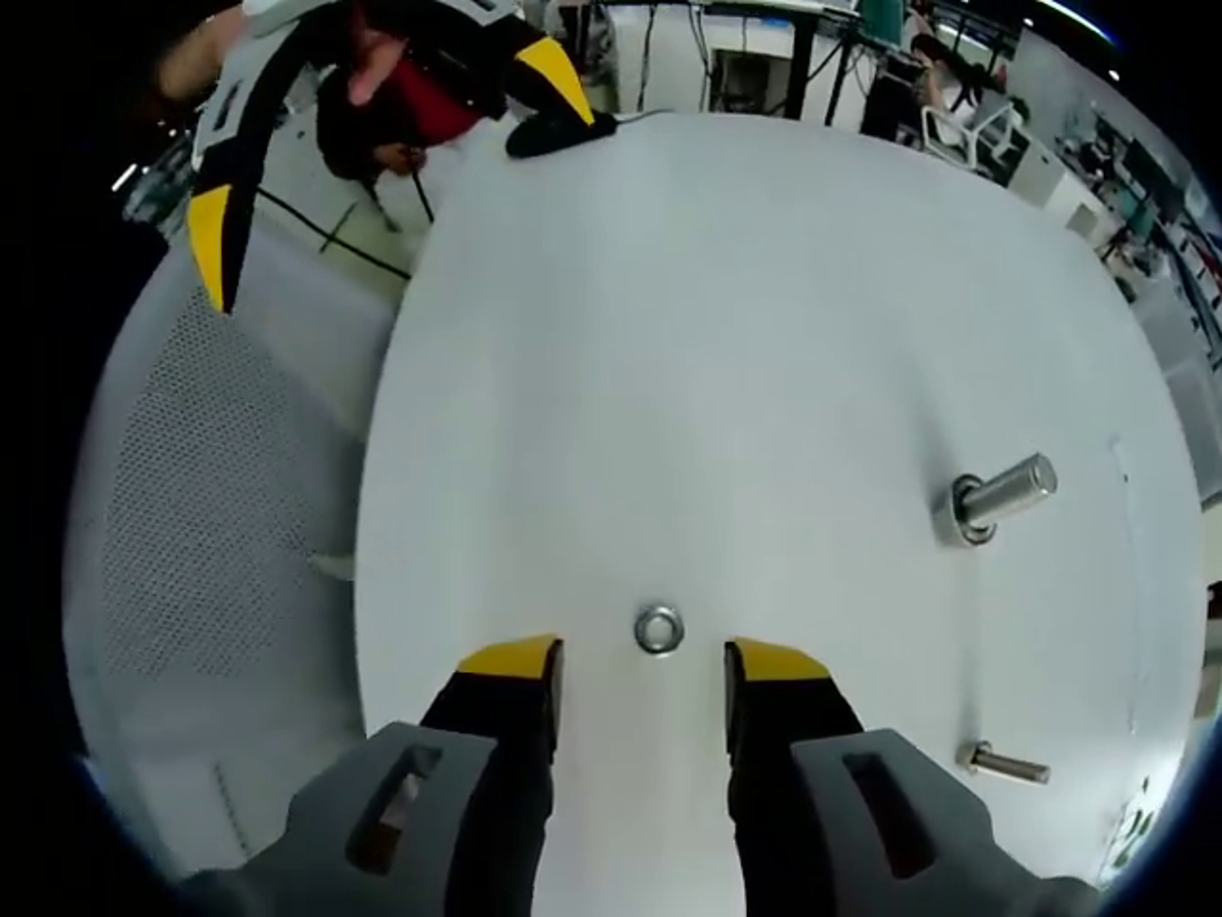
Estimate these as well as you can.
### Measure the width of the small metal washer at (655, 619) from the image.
1.8cm

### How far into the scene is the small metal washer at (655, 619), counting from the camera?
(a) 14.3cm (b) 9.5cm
(a) 14.3cm

